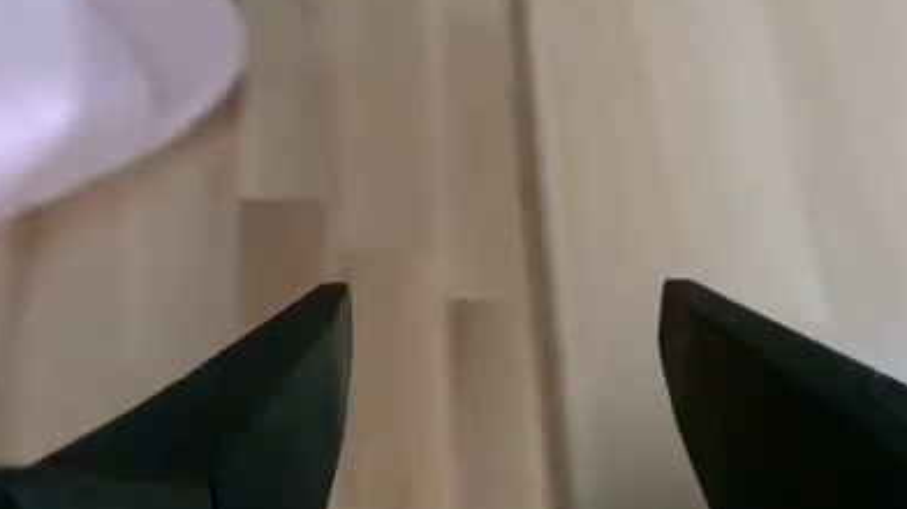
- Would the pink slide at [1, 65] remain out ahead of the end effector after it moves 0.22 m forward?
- no
